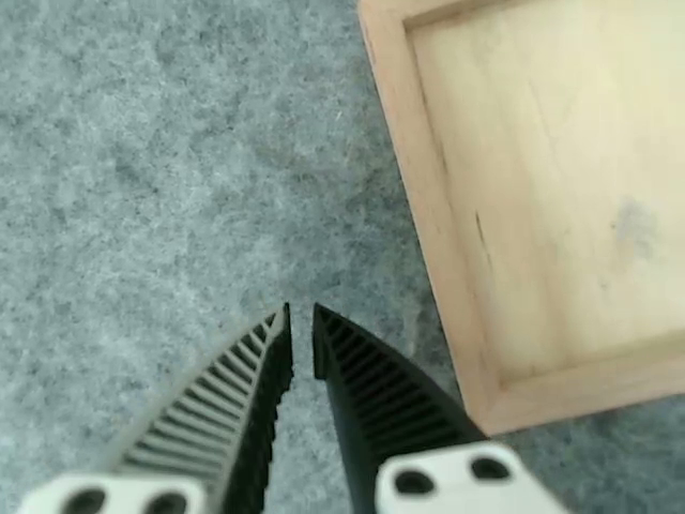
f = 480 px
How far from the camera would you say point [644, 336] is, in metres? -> 0.131
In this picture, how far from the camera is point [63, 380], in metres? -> 0.151
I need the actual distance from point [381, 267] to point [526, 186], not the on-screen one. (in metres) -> 0.045
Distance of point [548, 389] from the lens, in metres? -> 0.130
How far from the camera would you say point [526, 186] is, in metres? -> 0.132
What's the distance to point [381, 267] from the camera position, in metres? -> 0.140
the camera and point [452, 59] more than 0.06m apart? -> Yes.
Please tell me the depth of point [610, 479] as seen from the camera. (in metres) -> 0.136
